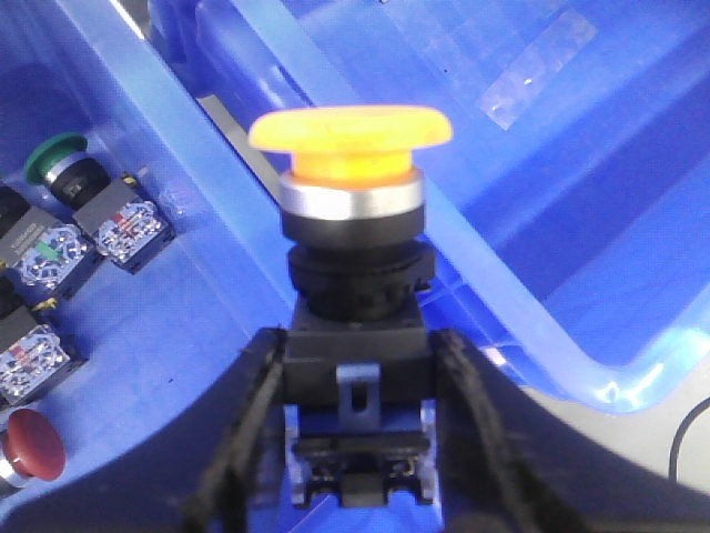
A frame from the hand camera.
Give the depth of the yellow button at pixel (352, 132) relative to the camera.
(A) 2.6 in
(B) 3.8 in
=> B
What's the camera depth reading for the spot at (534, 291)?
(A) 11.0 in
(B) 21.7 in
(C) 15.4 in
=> C
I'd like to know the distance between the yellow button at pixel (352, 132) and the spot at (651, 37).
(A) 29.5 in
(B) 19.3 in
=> B
